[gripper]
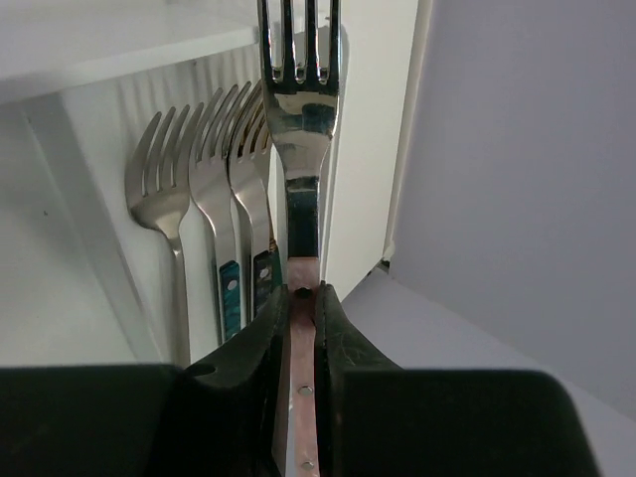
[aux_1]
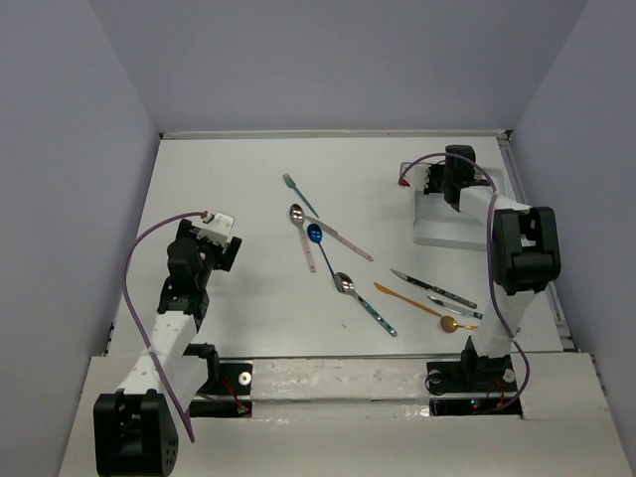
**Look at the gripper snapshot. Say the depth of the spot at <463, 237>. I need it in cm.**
39.4

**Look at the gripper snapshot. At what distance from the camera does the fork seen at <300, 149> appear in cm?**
11.3

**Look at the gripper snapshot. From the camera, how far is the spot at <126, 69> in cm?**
9.1

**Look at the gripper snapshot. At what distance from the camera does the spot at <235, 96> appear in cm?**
16.0

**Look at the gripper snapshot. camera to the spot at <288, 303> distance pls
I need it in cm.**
12.1

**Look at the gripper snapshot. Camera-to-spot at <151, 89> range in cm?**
12.8

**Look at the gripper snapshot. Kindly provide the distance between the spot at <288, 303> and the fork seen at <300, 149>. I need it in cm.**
4.7

